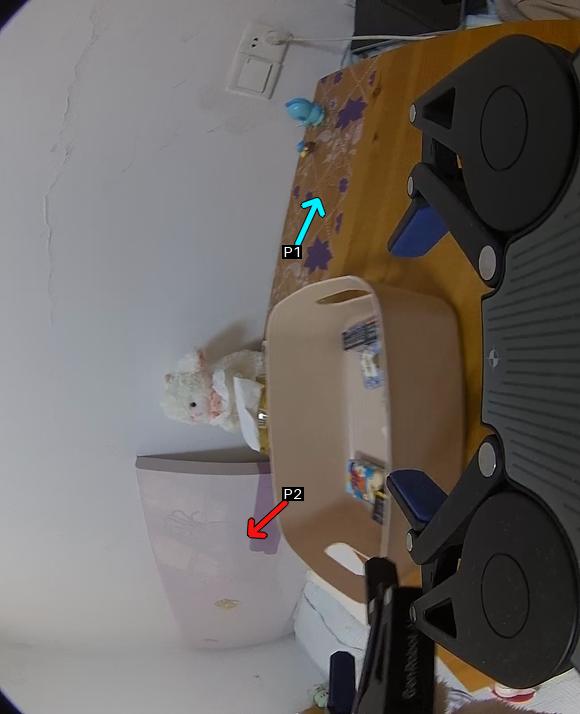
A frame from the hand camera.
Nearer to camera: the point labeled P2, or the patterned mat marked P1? the patterned mat marked P1
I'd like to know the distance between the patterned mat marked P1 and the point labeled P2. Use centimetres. 85.8 cm
